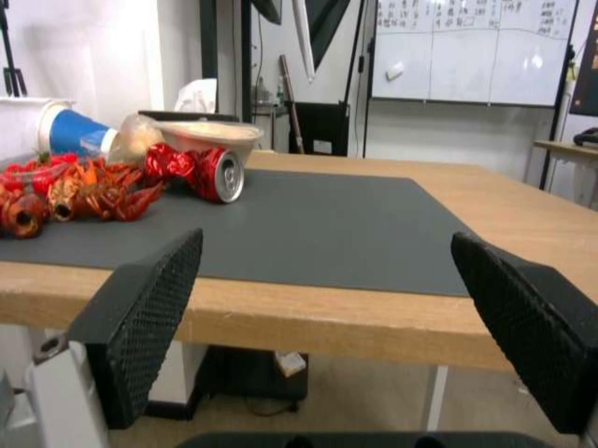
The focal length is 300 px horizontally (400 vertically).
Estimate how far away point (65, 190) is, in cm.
32.1
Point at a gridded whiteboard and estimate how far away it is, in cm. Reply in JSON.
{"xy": [491, 51], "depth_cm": 232.0}
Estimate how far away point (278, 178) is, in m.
0.541
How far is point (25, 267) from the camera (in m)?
0.239
